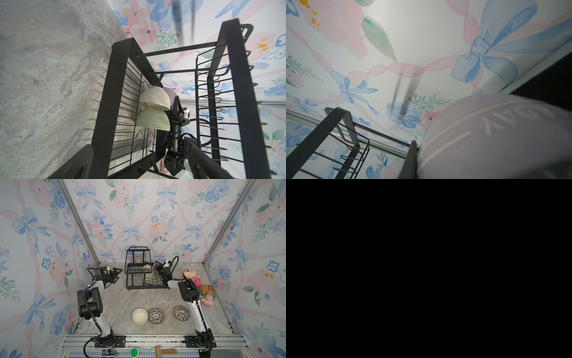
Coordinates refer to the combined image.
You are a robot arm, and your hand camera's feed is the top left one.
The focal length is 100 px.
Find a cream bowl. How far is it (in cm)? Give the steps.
Location: (154, 97)
Endpoints: (140, 94), (170, 100)
Apparent span = sqrt((170 - 140)^2 + (100 - 94)^2) = 31 px
Actual span: about 9.7 cm
Distance from the camera = focal length * actual span / apparent span = 100 * 9.7 / 31 = 31.3 cm
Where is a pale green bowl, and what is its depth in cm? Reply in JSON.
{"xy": [152, 119], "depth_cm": 28.7}
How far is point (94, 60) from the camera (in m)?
0.208
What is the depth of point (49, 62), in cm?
14.1
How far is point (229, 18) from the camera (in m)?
0.270
